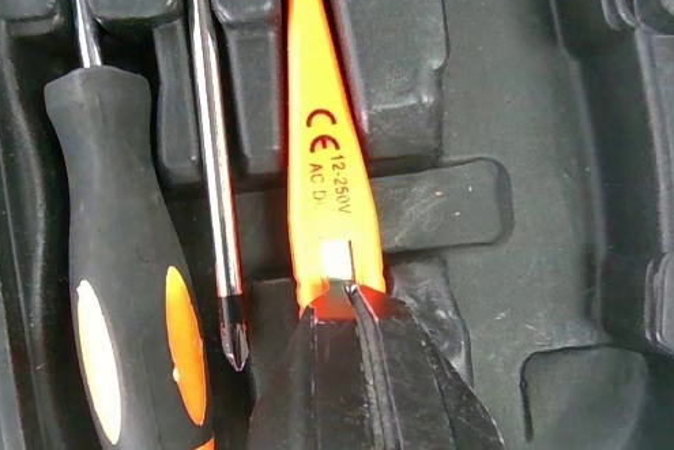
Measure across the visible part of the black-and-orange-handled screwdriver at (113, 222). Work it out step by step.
True size: about 1.8 cm
Endpoints: (69, 230), (167, 214)
Size in the image = sqrt((167 - 69)^2 + (230 - 214)^2) = 99 px
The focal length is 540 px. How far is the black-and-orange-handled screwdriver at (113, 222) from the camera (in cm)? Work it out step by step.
Depth = focal length * true size / size in the image = 540 * 1.8 / 99 = 9.8 cm
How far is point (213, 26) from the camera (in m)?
0.101
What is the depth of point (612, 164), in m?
0.112
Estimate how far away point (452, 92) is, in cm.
11.5
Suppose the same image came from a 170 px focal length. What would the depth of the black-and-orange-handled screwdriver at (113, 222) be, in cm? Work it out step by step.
Depth = focal length * true size / size in the image = 170 * 1.8 / 99 = 3.1 cm
